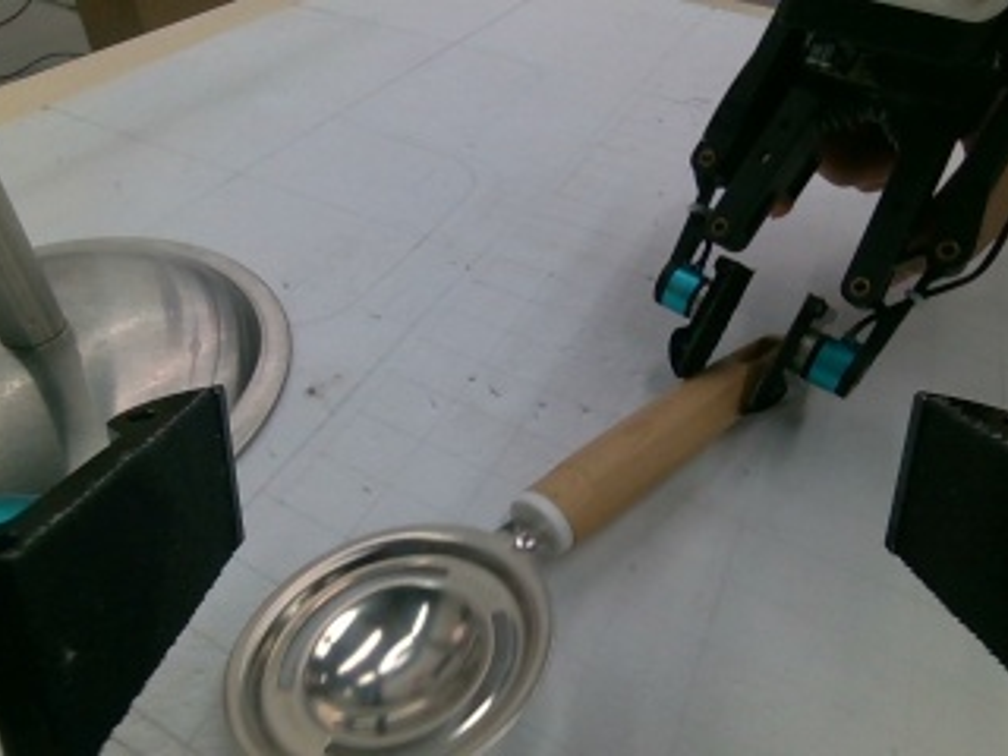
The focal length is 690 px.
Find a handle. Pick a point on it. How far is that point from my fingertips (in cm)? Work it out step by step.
Where the fingertips would meet: at (553, 423), depth ≈ 11.4 cm
Handle: at (612, 470), depth ≈ 18.1 cm
Ahead = object depth − fingertip depth = 18.1 − 11.4 = 6.7 cm
Right of the fingertips ≈ 2.1 cm
Down from the fingertips ≈ 1.7 cm
Straight-line distance = √(ahead² + right² + down²) = √(6.7² + 2.1² + 1.7²) = 7.2 cm
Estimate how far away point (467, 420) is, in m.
0.219
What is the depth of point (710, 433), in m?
0.205
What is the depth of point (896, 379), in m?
0.247
